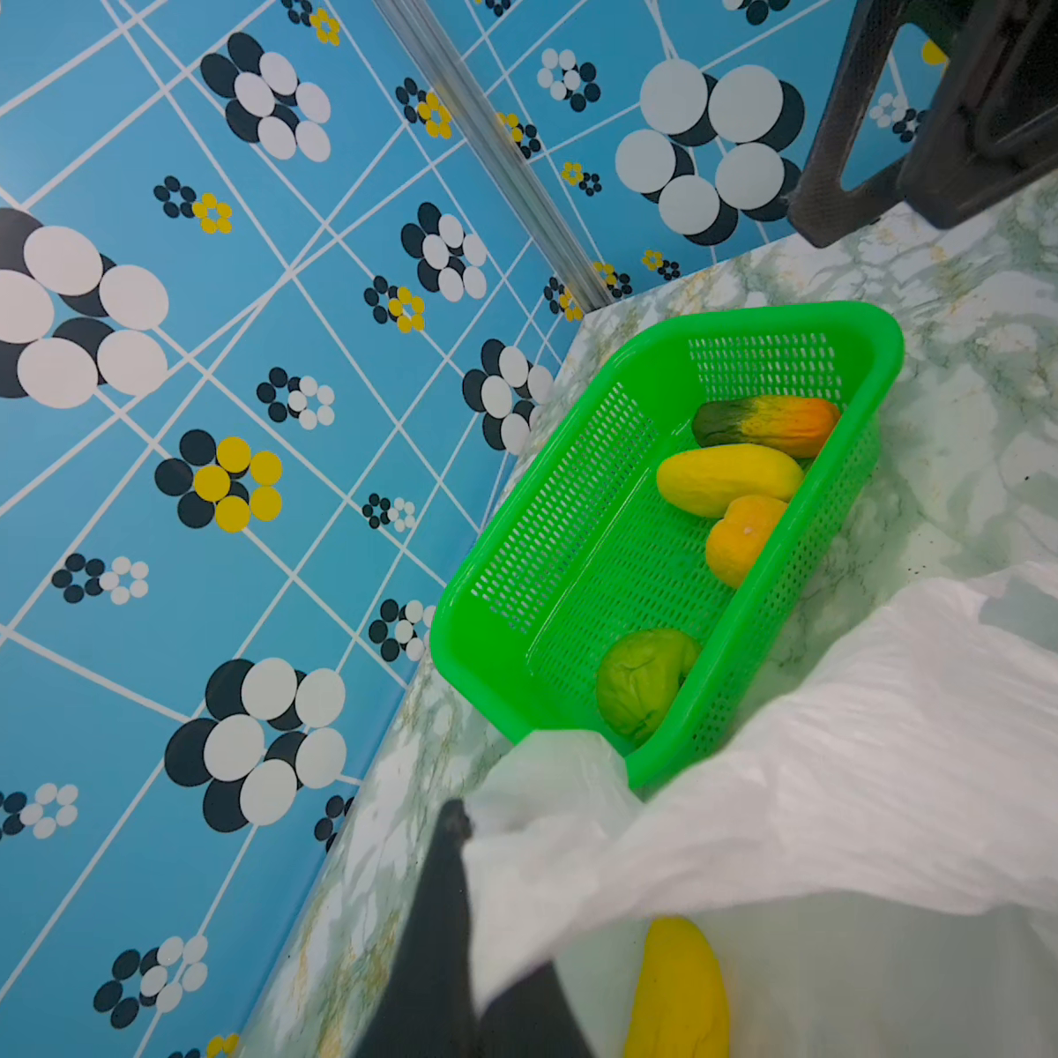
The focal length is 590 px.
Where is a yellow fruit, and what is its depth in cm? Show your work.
Location: (740, 534)
Endpoints: (715, 575), (763, 496)
Apparent size = √((763 − 715)² + (575 − 496)²) = 92 px
Physical size ≈ 6.2 cm
Distance from the camera = focal length × physical size ÷ apparent size = 590 × 6.2 ÷ 92 = 39.8 cm
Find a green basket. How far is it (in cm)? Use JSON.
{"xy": [586, 567], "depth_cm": 57.2}
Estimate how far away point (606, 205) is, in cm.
82.3
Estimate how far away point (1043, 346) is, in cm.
41.1
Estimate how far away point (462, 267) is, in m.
0.78
